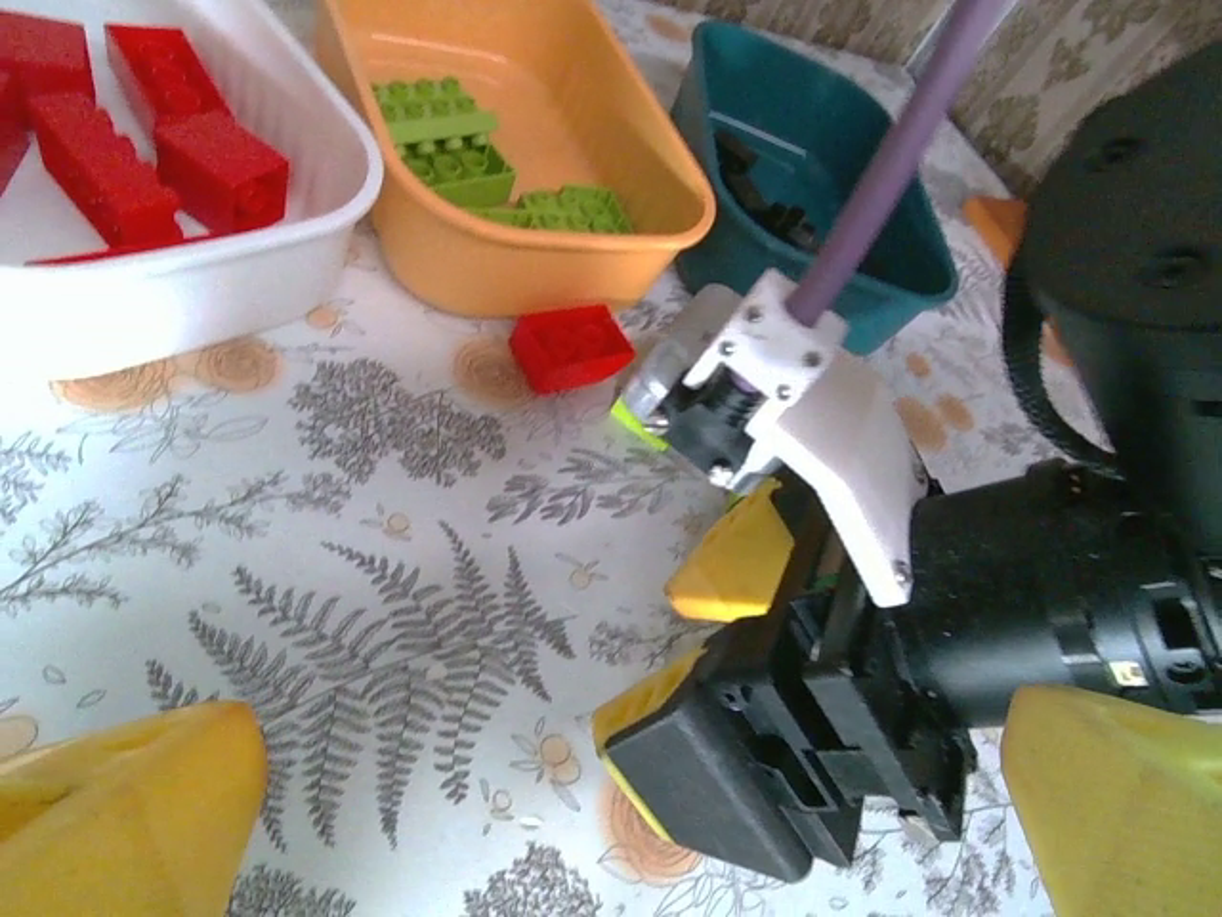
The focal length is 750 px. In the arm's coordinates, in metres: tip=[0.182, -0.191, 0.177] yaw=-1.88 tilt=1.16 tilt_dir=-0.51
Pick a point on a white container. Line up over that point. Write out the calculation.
White container: at (117, 314)
Where the gripper would land: (398, 901)
Gap right in the image ≈ -0.121 m
Gap up in the image ≈ 0.150 m
Image right, in the arm's axes = (cos(yaw), sin(yaw)) = (cos(-1.88), sin(-1.88)) = (-0.304, -0.953)
Image up, in the arm's axes = (-sin(yaw), cos(yaw)) = (0.953, -0.304)
Move = gap right × image right + gap up × image up = -0.121 × (-0.304, -0.953) + 0.150 × (0.953, -0.304) = (0.180, 0.070) m
Goal = tip + move = (0.182, -0.191) + (0.180, 0.070) = (0.362, -0.121) m
Length of the move = √(0.180² + 0.070²) = 0.193 m
Lined up before moving (within 0.02 m)? 0.193 ≥ 0.02, so no
